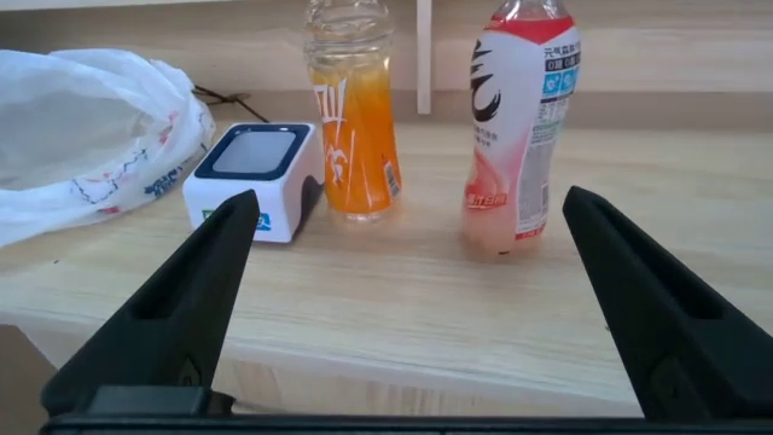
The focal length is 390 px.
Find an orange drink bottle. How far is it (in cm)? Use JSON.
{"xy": [352, 122], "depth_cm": 30.1}
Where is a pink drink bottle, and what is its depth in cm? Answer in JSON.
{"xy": [519, 133], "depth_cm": 24.6}
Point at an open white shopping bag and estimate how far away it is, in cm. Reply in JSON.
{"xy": [91, 133], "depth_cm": 56.8}
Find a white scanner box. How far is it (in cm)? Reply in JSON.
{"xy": [255, 180], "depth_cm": 32.8}
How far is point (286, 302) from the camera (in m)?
0.307
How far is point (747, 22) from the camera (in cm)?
50.1
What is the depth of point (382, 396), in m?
0.267
